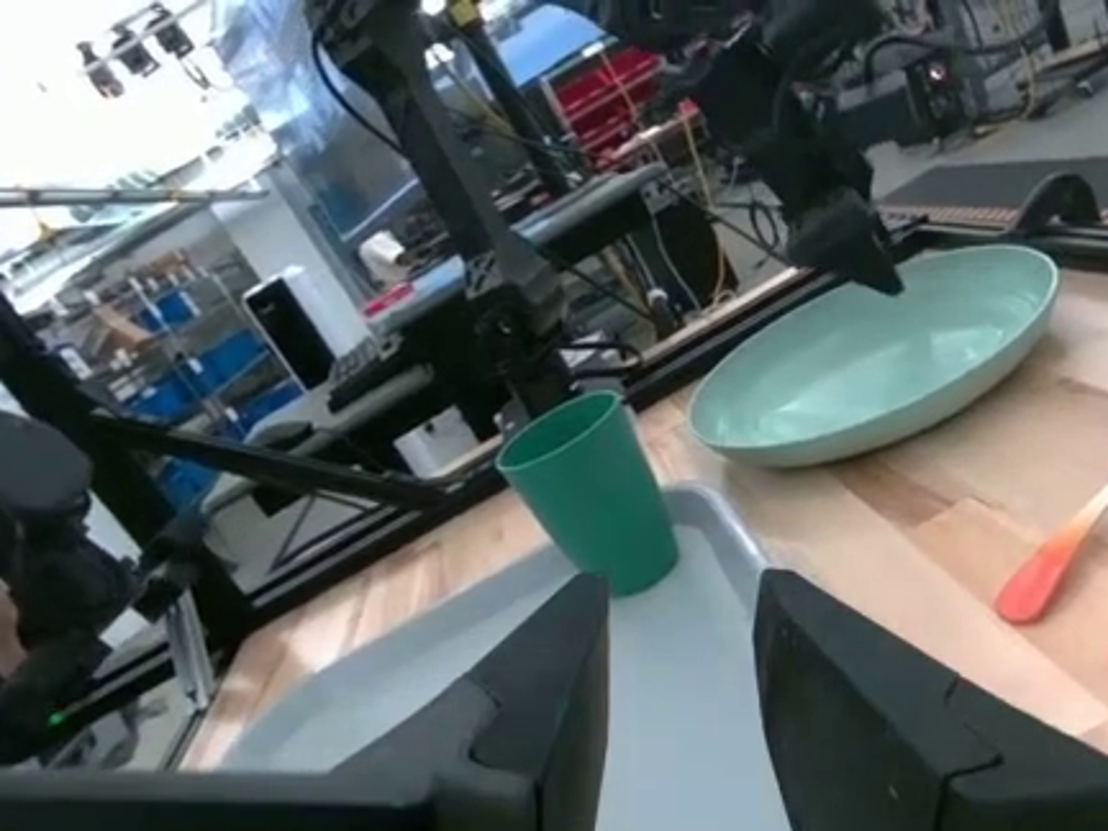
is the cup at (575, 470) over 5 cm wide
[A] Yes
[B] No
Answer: [A]
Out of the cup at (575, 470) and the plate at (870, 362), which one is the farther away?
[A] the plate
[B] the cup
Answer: [A]
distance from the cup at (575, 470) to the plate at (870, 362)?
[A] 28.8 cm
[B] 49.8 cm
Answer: [A]
